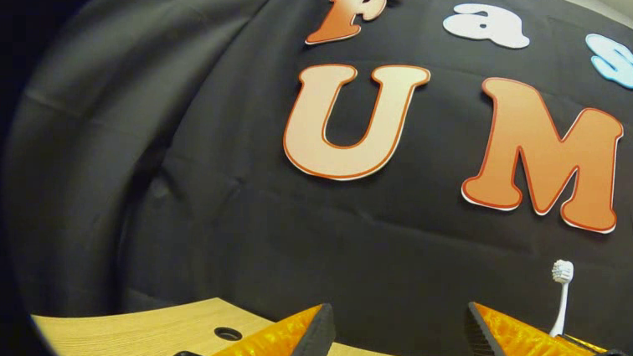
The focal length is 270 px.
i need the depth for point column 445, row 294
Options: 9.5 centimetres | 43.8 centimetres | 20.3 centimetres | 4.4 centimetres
43.8 centimetres
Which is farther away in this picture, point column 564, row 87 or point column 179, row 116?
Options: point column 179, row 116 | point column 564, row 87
point column 179, row 116
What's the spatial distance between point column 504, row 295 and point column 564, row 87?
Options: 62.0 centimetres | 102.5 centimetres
62.0 centimetres
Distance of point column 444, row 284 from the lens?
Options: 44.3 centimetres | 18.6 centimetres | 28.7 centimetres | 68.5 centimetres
44.3 centimetres
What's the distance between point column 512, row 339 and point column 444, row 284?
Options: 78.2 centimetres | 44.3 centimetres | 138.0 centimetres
44.3 centimetres
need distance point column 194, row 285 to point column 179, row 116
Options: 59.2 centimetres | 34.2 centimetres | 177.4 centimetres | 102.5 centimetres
59.2 centimetres
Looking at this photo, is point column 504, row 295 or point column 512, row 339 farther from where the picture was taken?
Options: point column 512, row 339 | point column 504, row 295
point column 504, row 295
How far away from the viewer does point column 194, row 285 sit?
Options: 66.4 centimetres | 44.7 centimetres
66.4 centimetres
